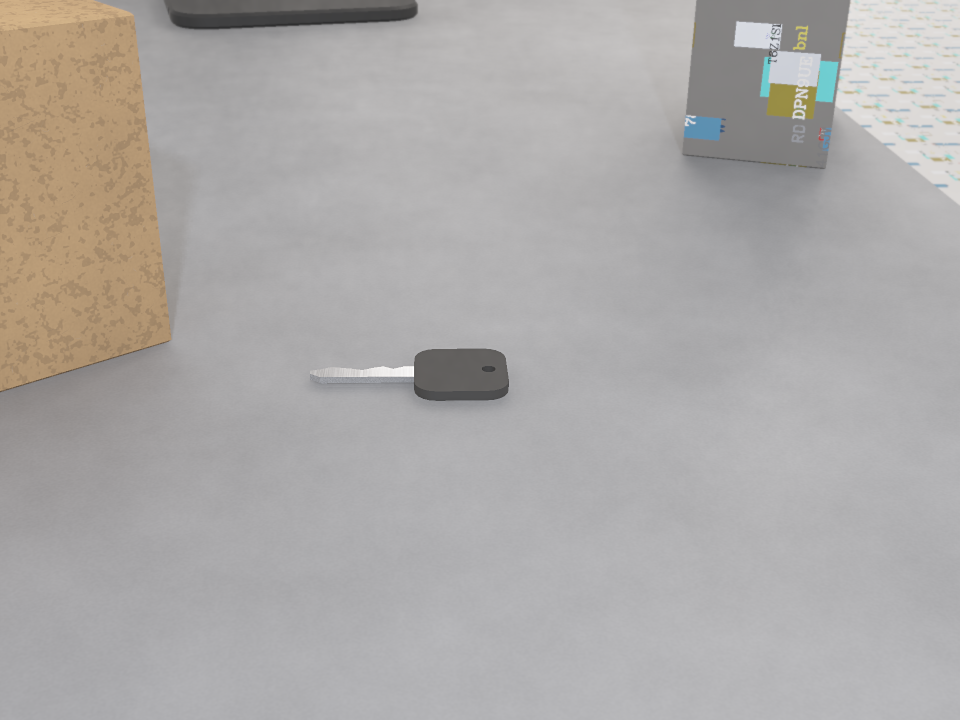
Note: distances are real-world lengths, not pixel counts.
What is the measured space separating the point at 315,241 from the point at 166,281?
0.197 feet

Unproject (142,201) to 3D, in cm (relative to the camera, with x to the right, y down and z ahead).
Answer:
(-9.5, -4.5, 33.3)

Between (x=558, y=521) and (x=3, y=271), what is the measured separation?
0.532 ft

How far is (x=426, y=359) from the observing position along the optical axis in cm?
34.0

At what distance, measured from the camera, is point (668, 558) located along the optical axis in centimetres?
26.1

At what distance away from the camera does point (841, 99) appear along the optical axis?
3.152 meters

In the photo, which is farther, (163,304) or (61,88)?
(163,304)

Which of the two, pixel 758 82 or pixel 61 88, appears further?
pixel 758 82

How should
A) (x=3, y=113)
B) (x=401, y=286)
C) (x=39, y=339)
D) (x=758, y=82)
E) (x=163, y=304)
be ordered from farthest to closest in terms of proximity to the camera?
1. (x=758, y=82)
2. (x=401, y=286)
3. (x=163, y=304)
4. (x=39, y=339)
5. (x=3, y=113)

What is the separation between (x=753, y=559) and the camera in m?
0.261

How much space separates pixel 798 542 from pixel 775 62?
298 millimetres

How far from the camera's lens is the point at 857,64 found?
3.536 meters

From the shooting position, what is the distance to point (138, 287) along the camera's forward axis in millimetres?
341

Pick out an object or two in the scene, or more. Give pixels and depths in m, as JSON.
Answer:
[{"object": "key", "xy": [436, 375], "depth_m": 0.332}]

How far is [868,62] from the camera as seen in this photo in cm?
356.3

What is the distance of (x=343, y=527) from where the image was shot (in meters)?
0.270

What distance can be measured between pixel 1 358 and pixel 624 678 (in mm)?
195

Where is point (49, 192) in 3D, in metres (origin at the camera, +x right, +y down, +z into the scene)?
(-0.115, -0.045, 0.314)
